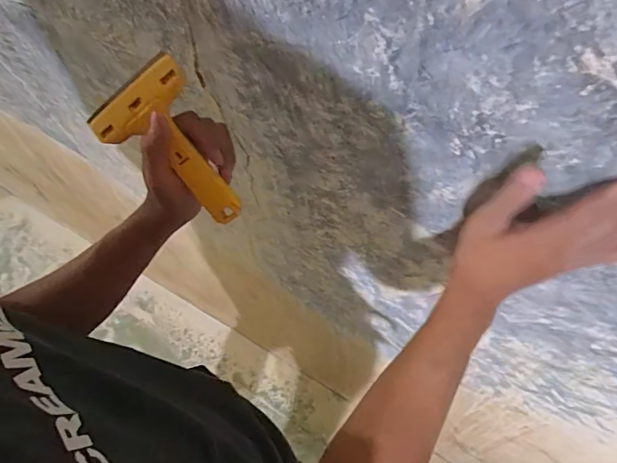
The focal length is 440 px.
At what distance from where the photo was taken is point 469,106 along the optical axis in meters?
0.348

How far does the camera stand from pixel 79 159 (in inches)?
40.59

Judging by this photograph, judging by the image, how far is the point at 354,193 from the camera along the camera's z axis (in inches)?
20.79

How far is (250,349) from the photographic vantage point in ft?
5.136

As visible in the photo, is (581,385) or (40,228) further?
(40,228)

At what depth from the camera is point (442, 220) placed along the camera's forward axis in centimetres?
47.6

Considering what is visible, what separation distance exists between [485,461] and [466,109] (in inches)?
41.53

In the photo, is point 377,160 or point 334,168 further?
point 334,168

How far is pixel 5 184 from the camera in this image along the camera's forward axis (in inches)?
72.97

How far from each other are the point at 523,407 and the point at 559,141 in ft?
1.878

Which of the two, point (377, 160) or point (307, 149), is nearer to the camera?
point (377, 160)

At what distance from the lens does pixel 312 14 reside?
0.361 m

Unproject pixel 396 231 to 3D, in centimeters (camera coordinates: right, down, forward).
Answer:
(10.8, 0.0, 54.4)

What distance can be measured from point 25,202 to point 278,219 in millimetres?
1733

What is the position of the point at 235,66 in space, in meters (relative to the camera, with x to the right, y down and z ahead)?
(-0.076, -0.171, 0.462)

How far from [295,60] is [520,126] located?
0.674 ft

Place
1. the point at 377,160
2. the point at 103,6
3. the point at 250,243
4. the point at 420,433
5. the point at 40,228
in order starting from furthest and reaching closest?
the point at 40,228
the point at 250,243
the point at 103,6
the point at 377,160
the point at 420,433

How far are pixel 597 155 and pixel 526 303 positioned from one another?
0.232 meters

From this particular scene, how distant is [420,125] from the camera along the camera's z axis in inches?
15.44

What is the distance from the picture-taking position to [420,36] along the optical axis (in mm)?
325

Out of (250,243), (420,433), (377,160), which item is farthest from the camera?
(250,243)

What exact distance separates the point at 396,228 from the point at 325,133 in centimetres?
15.2

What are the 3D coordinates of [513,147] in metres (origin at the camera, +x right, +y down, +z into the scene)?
(0.164, -0.067, 0.354)
